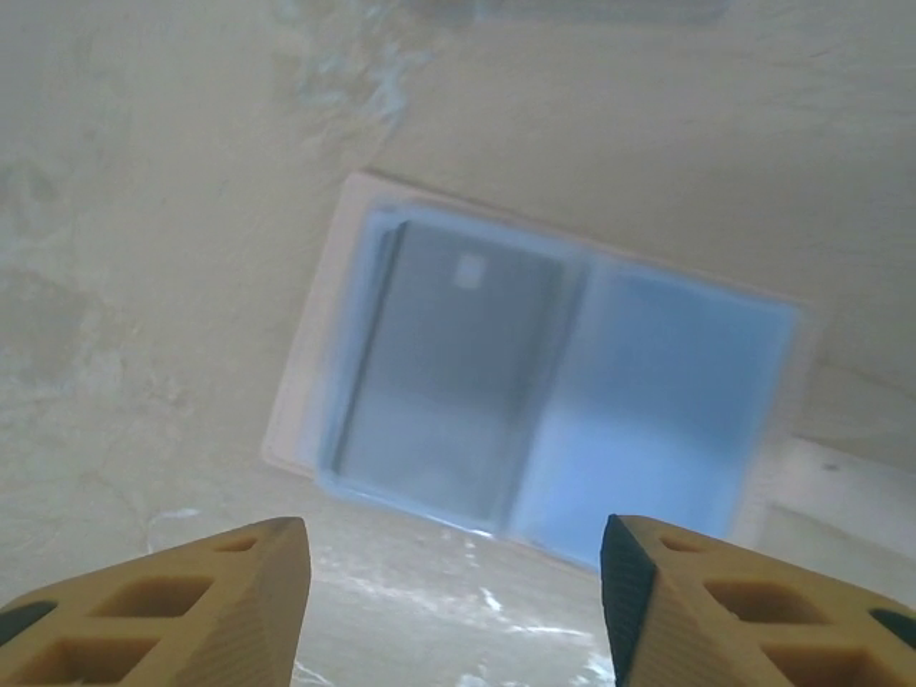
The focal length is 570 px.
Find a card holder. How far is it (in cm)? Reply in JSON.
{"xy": [544, 417], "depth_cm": 18.0}
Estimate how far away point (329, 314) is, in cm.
19.6
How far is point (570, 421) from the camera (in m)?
0.179
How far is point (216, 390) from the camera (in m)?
0.204
